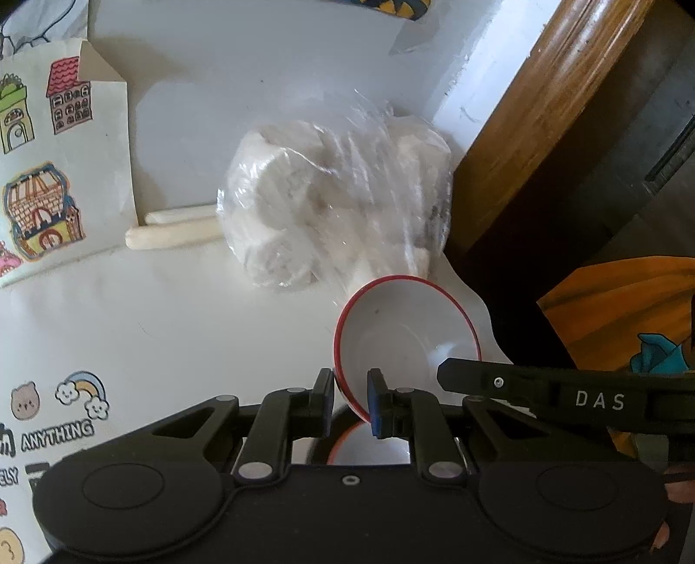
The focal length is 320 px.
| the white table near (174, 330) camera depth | 10 inches |
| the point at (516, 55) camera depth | 9 inches |
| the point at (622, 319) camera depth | 16 inches |
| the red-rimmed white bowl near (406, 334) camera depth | 8 inches |
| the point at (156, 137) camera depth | 8 inches |
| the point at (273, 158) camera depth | 8 inches |
